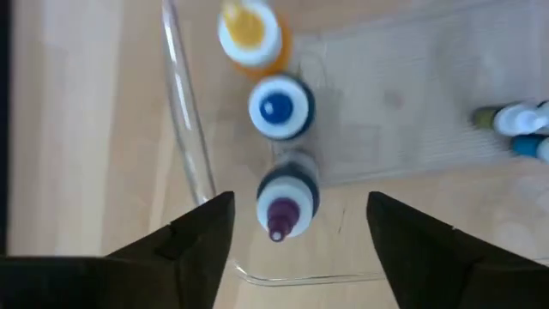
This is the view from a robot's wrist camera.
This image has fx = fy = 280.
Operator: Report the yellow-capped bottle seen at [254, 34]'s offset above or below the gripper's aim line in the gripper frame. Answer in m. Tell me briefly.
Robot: You'd move 0.064 meters up.
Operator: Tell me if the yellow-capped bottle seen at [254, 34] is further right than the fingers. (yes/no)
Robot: No.
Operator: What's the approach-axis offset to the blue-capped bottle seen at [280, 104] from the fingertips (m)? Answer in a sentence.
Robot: Along the gripper's pointing direction, the blue-capped bottle seen at [280, 104] lies ahead of the fingertips by 0.028 meters.
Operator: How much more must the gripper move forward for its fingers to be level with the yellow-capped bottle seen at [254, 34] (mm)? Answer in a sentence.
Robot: Along the tool axis, the yellow-capped bottle seen at [254, 34] sits beyond the tool tip by 29 millimeters.
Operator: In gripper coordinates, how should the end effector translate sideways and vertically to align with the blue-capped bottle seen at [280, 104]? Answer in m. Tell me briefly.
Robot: It's 0.009 meters left and 0.035 meters up.
